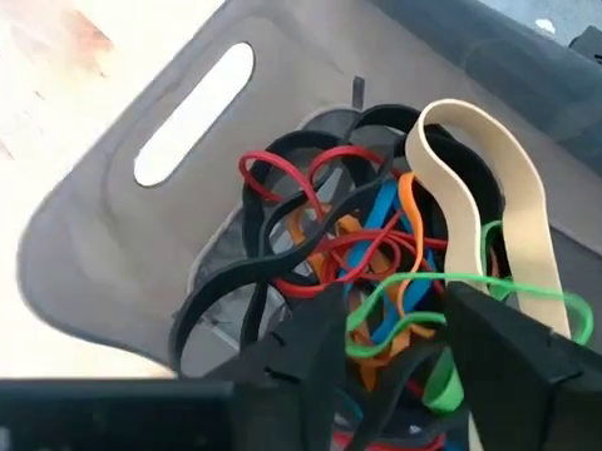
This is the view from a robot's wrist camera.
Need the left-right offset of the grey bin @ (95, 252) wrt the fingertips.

left by 3.4 inches

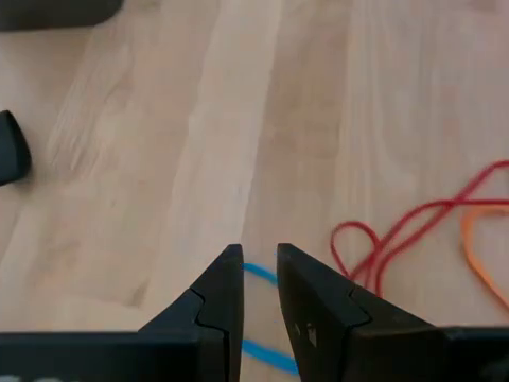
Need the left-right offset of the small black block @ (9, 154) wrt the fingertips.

left by 5.7 inches

